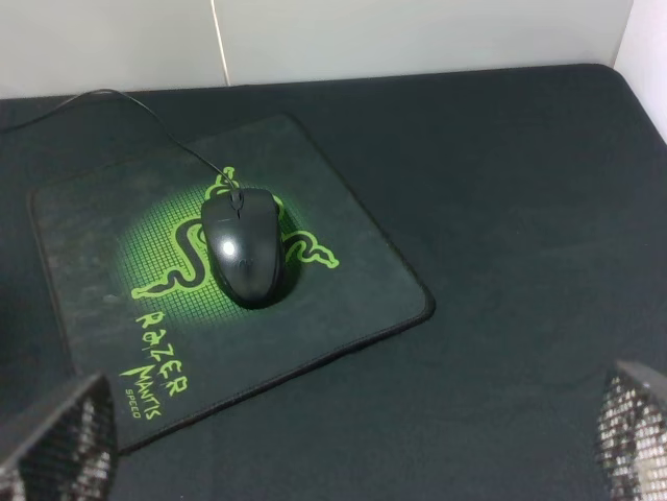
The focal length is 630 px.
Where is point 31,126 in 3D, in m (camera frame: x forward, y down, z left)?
(0.603, -0.122, 0.285)

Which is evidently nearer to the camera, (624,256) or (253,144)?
(624,256)

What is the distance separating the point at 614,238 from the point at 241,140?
0.325 meters

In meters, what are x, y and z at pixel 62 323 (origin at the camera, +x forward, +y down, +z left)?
(0.445, 0.048, 0.189)

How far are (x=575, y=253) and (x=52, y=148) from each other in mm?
459

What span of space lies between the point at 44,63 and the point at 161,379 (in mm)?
370

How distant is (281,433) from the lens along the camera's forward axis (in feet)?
1.265

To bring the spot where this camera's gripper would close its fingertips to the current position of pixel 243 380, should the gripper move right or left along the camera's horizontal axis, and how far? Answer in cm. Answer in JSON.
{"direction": "left", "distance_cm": 6.2}

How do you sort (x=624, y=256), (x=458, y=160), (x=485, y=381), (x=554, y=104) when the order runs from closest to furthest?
(x=485, y=381) → (x=624, y=256) → (x=458, y=160) → (x=554, y=104)

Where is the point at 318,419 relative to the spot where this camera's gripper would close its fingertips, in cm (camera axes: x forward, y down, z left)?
(27.1, 7.1, 1.3)

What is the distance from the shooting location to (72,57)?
607 millimetres

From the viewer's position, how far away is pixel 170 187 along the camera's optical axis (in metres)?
0.535

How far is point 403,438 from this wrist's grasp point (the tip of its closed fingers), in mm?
275

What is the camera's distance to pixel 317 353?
0.418m

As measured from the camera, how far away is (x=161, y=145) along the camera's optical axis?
0.575m

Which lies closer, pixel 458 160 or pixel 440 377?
pixel 440 377

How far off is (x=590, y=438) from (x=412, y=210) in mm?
216

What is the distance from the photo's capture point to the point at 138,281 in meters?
0.466

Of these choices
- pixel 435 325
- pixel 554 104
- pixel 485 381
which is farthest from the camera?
pixel 554 104

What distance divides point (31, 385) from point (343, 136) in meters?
0.328

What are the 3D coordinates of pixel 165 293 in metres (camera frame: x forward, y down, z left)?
(0.457, 0.028, 0.121)

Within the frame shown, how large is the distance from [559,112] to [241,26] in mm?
309

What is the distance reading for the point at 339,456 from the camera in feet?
1.228

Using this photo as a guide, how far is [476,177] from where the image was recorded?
0.533 metres

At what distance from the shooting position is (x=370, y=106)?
60.8 cm

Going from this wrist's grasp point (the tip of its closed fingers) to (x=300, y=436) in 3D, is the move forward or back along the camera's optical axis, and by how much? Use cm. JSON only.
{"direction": "forward", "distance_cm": 26.4}

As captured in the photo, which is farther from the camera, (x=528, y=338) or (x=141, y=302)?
(x=141, y=302)
